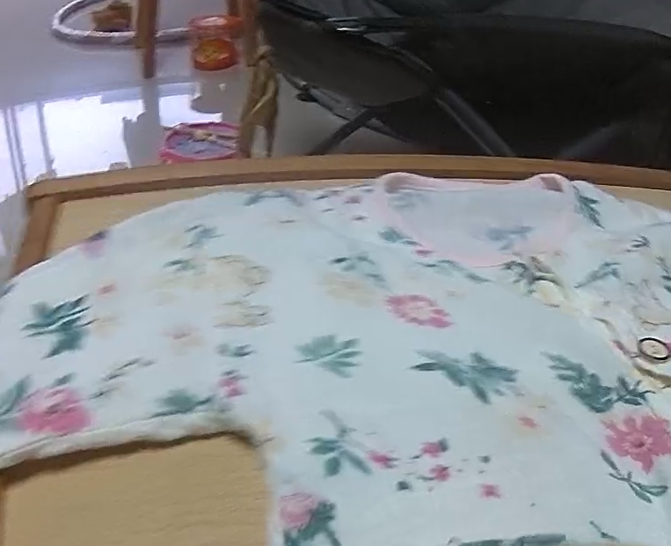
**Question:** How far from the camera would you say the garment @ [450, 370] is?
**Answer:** 25.0 centimeters

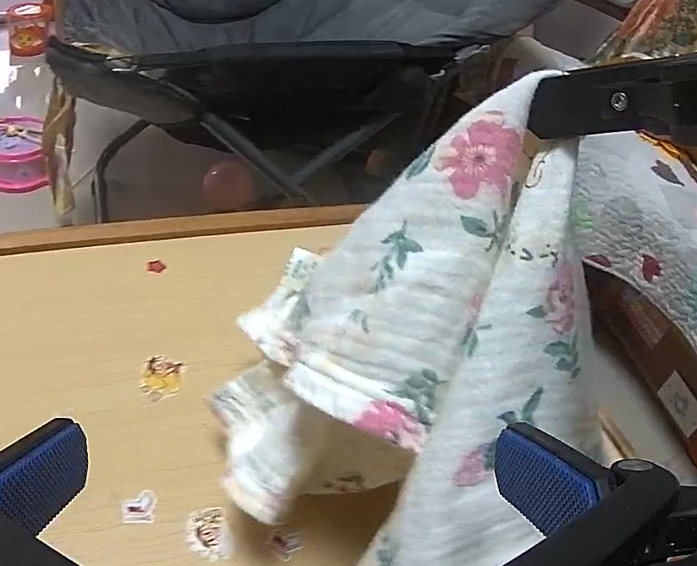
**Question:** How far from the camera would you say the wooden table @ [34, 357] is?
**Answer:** 35.4 centimeters

